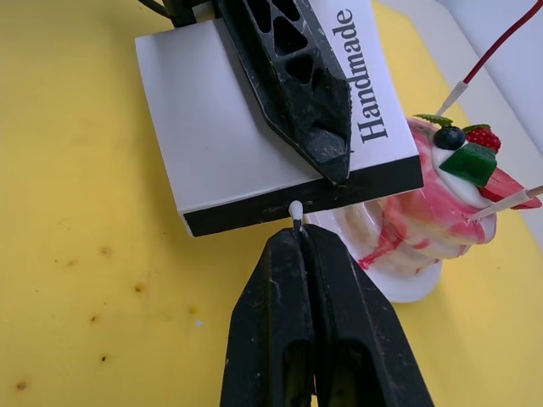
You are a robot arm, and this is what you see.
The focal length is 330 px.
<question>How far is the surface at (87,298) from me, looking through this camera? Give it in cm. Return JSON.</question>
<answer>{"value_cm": 12.7}</answer>
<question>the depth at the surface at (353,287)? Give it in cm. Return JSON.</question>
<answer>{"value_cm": 6.8}</answer>
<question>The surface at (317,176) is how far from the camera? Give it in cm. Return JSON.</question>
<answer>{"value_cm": 11.0}</answer>
